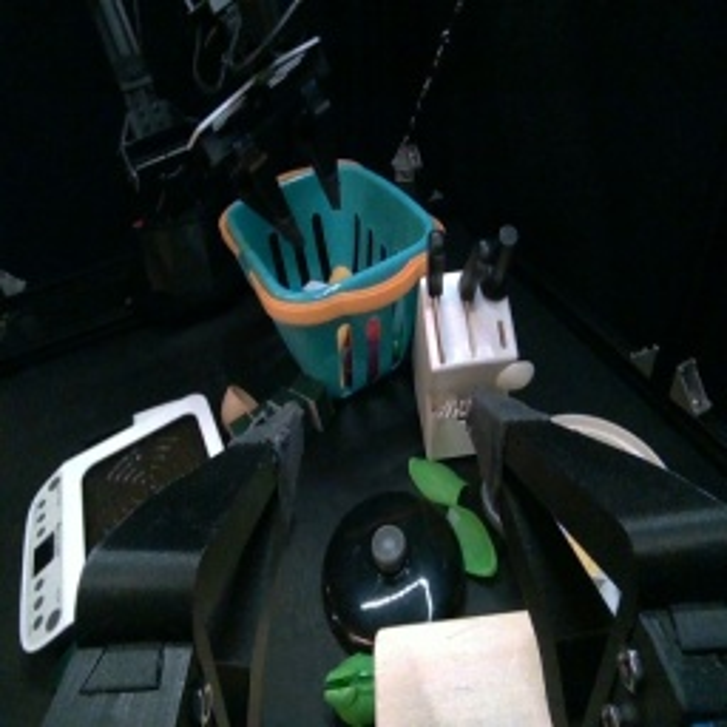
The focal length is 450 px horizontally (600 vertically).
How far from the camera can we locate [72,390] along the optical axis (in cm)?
55.0

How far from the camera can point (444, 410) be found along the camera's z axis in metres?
0.361

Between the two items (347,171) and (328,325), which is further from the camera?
(347,171)

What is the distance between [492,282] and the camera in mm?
322

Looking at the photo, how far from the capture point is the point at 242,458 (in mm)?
105

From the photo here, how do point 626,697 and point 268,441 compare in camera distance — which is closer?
point 626,697

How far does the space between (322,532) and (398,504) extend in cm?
6.6

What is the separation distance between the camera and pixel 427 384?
356mm

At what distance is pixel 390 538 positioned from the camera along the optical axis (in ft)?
1.063

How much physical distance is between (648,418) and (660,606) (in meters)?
0.381

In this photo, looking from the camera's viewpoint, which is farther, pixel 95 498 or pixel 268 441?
pixel 95 498

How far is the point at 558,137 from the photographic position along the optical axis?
45.7cm

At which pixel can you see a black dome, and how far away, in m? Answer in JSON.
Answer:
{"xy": [384, 569], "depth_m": 0.315}

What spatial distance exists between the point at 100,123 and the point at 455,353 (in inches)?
25.13

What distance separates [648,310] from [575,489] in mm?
374

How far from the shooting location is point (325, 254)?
56.1 cm

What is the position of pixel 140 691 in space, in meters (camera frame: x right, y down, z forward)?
(-0.034, 0.037, 0.066)

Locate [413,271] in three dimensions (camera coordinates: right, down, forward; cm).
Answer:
(4.0, -5.8, 38.3)
